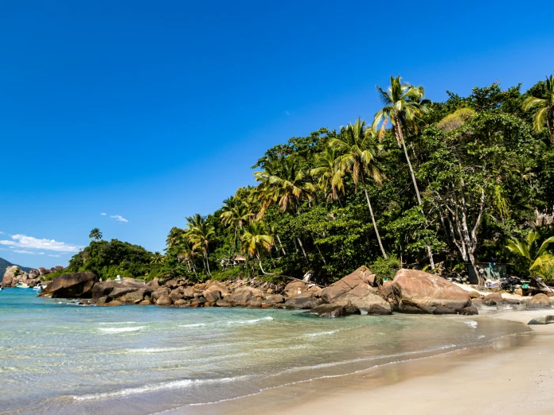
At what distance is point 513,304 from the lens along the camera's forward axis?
18194 mm

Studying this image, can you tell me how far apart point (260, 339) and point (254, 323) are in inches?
185

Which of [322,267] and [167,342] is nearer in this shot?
[167,342]

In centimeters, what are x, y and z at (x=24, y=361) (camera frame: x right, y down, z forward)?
(-668, 407, 932)

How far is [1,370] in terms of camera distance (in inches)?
327

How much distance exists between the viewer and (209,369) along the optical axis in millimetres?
8119

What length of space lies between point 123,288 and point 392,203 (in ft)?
91.6

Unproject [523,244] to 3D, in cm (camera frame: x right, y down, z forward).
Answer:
(1447, 218, 2115)

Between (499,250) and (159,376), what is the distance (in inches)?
1003

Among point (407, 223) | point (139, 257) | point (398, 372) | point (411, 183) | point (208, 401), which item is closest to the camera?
point (208, 401)

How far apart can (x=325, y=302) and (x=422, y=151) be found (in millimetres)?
14046

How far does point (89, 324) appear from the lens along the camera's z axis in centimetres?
1768

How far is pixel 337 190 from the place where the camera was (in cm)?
3141

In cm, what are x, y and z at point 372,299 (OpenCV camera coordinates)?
(561, 539, 2096)

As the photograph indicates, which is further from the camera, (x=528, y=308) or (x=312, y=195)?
(x=312, y=195)

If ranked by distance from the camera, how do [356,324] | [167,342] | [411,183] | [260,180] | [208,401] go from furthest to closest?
[260,180]
[411,183]
[356,324]
[167,342]
[208,401]

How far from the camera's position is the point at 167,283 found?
49.1 meters

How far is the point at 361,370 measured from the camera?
7660mm

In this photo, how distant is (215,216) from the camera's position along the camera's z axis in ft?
193

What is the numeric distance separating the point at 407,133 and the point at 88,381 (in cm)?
2541

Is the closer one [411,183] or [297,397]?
[297,397]

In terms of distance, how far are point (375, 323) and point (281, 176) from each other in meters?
20.2

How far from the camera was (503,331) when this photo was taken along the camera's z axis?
1196cm
